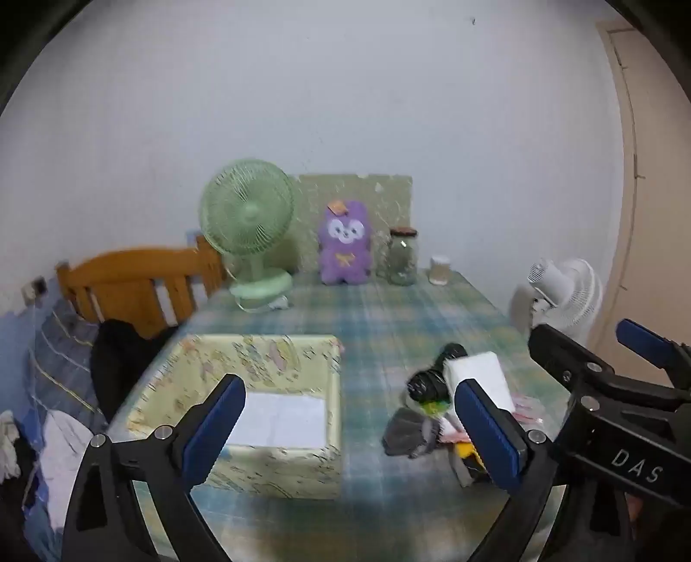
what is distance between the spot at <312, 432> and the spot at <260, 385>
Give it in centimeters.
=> About 9 cm.
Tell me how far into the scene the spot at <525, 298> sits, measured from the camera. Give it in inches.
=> Approximately 34 in.
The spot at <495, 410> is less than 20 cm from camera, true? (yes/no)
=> yes
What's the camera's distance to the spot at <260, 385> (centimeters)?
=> Around 31 cm.
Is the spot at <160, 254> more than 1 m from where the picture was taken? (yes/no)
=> no
